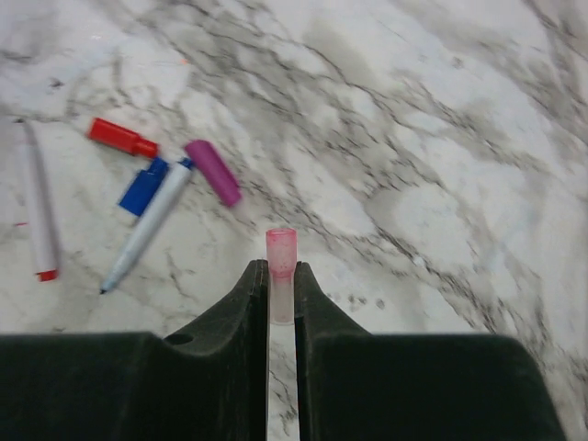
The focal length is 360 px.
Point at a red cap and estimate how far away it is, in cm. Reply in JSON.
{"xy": [105, 132], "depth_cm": 18.7}
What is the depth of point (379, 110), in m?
0.227
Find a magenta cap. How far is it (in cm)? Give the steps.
Position in the image: (200, 151)
Edge pixels: (193, 141), (236, 202)
Size in pixels = √((236 − 193)² + (202 − 141)²) = 75 px
True size ≈ 4.1 cm
Distance from the camera = focal length × true size ÷ size in pixels = 360 × 4.1 ÷ 75 = 19.7 cm
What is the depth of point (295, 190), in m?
0.217
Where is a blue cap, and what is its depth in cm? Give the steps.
Position in the image: (140, 193)
Edge pixels: (129, 210), (161, 159)
Size in pixels = √((161 − 129)² + (210 − 159)²) = 60 px
True size ≈ 3.2 cm
Distance from the camera = focal length × true size ÷ size in pixels = 360 × 3.2 ÷ 60 = 19.2 cm
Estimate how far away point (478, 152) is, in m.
0.240
